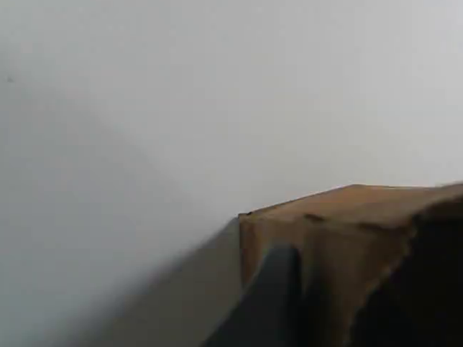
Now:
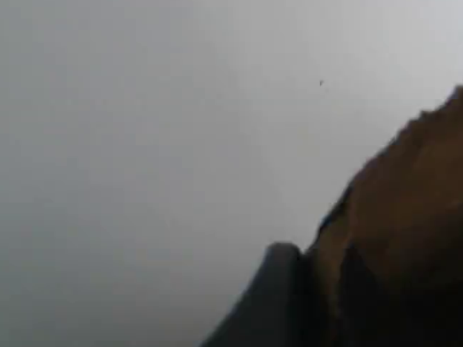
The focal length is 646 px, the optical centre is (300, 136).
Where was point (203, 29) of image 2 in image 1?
[236, 189]
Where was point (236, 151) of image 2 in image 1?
hidden
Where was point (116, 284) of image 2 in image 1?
out of view
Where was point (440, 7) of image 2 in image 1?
[461, 110]
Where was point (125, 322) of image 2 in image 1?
out of view
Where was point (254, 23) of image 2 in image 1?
[283, 171]
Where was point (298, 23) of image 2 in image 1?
[326, 160]
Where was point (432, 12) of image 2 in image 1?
[454, 117]
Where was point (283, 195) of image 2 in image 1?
hidden
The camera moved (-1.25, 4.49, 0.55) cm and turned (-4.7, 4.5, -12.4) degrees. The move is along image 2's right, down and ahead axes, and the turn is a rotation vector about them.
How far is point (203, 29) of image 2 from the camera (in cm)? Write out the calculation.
Match in image 1: (236, 189)
Lens distortion: small
With the camera's turn undone = (236, 189) rotated by (4.7, -4.5, 12.4) degrees = (181, 116)
Parallax in y = 116 - 29 = 87 px
Pixels from centre = 116 - 136 = -20 px
Depth = (focal length · move down - pixels from centre · move ahead) / parallax = (646 · 4.49 - (-20) · 0.55) / 87 = (2900.54 - (-11)) / 87 = 2911.54 / 87 = 33.5 cm
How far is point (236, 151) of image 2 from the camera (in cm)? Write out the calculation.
Match in image 1: hidden, so can't triangulate
Depth by eye ≈ 33.5 cm
